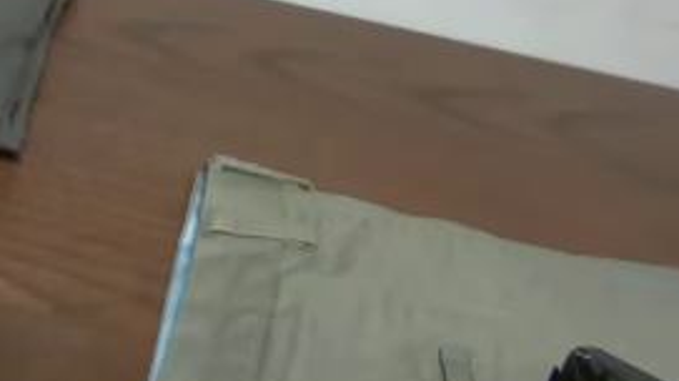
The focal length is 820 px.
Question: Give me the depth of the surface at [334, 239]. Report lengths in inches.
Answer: Its depth is about 15.6 inches.

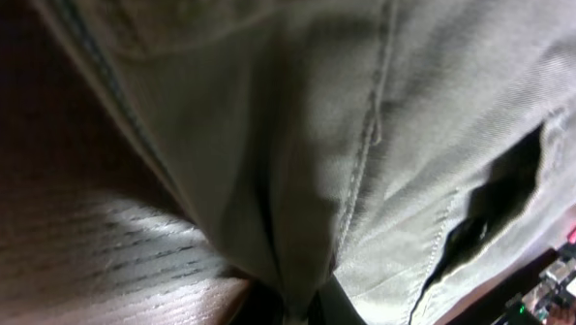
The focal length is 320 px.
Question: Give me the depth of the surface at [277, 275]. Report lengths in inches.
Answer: Its depth is about 3.6 inches.

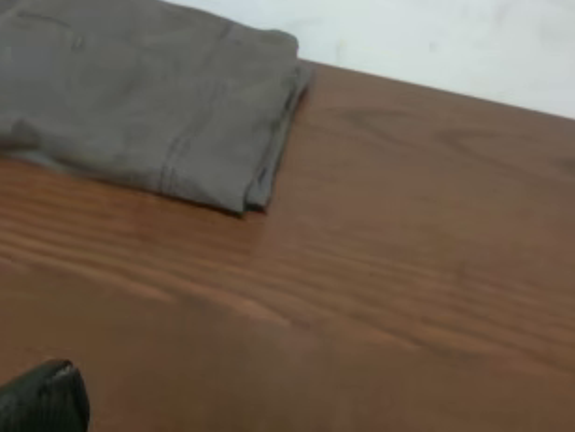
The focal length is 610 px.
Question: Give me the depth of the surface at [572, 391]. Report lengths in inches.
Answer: Its depth is about 12.0 inches.

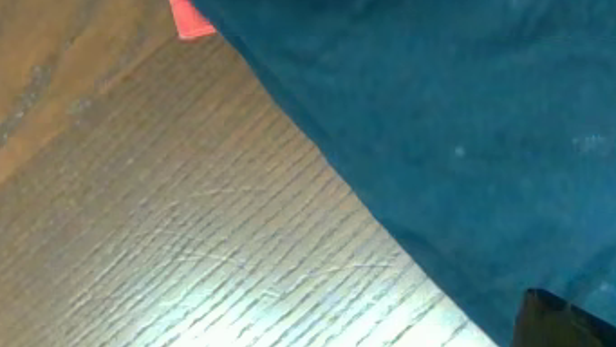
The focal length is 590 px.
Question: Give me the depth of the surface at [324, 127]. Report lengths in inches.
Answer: Its depth is about 8.5 inches.

